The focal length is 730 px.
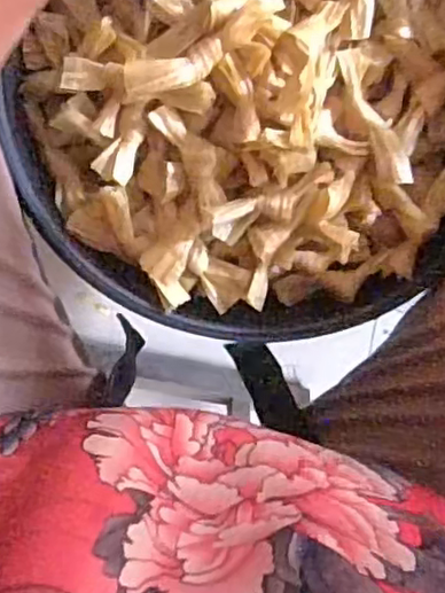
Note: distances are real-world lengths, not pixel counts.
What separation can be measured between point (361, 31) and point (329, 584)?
0.30 metres

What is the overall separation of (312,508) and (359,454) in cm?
18.3

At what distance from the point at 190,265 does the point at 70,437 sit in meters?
0.19

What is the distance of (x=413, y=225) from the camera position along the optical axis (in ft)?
1.41

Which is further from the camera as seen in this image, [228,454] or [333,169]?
[333,169]

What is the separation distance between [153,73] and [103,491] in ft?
0.73

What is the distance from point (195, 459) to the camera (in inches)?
10.47

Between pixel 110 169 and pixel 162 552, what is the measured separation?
22.0 centimetres

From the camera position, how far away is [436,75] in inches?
16.95

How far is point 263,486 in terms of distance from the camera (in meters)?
0.26

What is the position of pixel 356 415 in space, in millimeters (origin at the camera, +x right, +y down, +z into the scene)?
(75, 66, 426)

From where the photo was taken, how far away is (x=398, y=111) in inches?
17.33

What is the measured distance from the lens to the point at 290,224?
1.348 ft

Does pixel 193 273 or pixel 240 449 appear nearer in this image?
pixel 240 449

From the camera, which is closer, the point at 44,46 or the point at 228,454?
the point at 228,454

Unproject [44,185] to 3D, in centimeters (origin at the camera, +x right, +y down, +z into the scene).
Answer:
(-10.9, -6.9, 43.4)

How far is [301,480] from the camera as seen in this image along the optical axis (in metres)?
0.26

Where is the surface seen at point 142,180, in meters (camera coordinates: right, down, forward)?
(-0.047, -0.069, 0.421)

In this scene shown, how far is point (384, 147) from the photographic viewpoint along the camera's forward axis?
0.42m

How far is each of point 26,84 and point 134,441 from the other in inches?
10.41

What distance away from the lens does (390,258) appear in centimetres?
43.7
